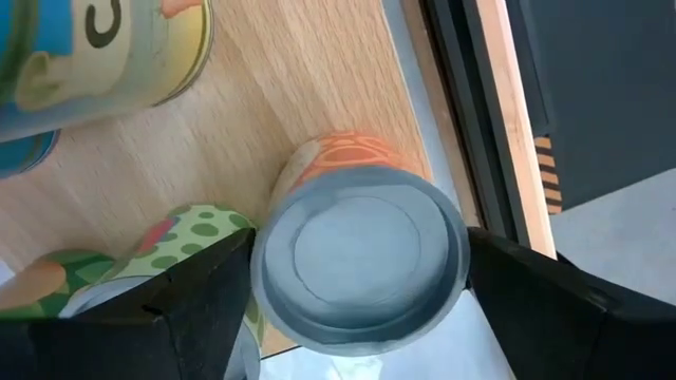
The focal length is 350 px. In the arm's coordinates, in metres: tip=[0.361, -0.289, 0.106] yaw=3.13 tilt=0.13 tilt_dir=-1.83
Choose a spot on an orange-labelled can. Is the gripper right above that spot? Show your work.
Orange-labelled can: pixel (361, 253)
Where the gripper would land: (368, 247)
Offset right in the picture ≈ -0.002 m
Offset up in the picture ≈ -0.002 m
Picture right, in the arm's axes = (cos(yaw), sin(yaw)) = (cos(3.13), sin(3.13)) = (-1.000, 0.012)
Picture up, in the arm's axes = (-sin(yaw), cos(yaw)) = (-0.012, -1.000)
Move = offset right · picture right + offset up · picture up = -0.002 · (-1.000, 0.012) + (-0.002) · (-0.012, -1.000) = (0.002, 0.002) m
New position = tip + move = (0.361, -0.289) + (0.002, 0.002) = (0.363, -0.287) m
Distance to move = √(0.002² + 0.002²) = 0.003 m
Lined up (within 0.02 m)? 0.003 < 0.02, so yes
